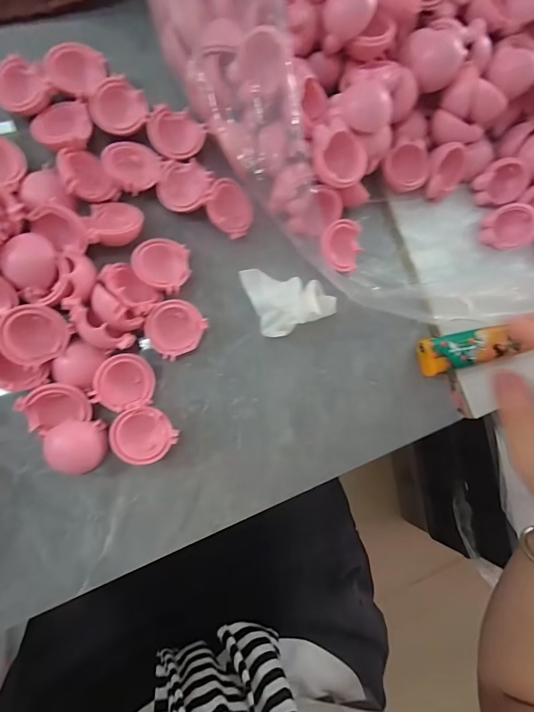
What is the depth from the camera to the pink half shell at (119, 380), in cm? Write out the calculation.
Edge pixels: (92, 384), (155, 384)
True size parallel to the image plane ≈ 3.3 cm
Size in pixels = 155 − 92 = 63 px
Focal length ≈ 370 px
Depth = focal length × true size / size in pixels = 370 × 3.3 / 63 = 19.4 cm
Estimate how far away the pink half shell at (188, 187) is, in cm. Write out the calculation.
Edge pixels: (156, 187), (210, 187)
True size parallel to the image plane ≈ 3.1 cm
Size in pixels = 210 − 156 = 54 px
Depth = focal length × true size / size in pixels = 370 × 3.1 / 54 = 21.2 cm
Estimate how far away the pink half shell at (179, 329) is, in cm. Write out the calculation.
Edge pixels: (194, 306), (156, 352)
True size parallel to the image plane ≈ 3.3 cm
Size in pixels = √((194 − 156)² + (352 − 306)²) = 60 px
Depth = focal length × true size / size in pixels = 370 × 3.3 / 60 = 20.4 cm
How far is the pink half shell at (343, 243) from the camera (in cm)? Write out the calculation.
Edge pixels: (341, 219), (341, 273)
True size parallel to the image plane ≈ 3.3 cm
Size in pixels = 273 − 219 = 54 px
Depth = focal length × true size / size in pixels = 370 × 3.3 / 54 = 22.6 cm
